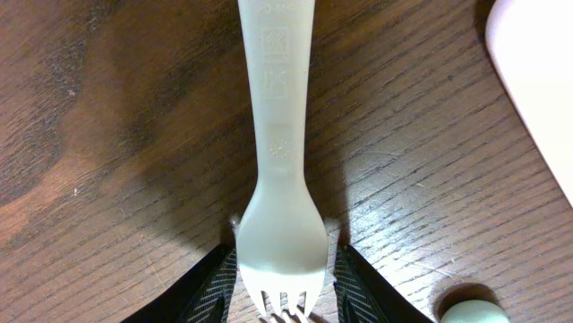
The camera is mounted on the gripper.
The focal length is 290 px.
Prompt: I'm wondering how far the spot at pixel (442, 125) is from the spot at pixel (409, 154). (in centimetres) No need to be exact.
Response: 1

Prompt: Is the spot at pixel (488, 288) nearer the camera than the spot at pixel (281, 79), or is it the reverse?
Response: spot at pixel (281, 79)

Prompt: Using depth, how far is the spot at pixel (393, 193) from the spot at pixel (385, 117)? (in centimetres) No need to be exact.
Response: 2

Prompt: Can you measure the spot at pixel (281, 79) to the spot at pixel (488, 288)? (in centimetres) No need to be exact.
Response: 10

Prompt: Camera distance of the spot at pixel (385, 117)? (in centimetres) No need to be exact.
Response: 8

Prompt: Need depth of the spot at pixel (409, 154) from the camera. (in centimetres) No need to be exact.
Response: 8

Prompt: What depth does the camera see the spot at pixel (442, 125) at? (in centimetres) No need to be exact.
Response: 8

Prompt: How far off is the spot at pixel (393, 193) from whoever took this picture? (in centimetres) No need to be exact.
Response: 9

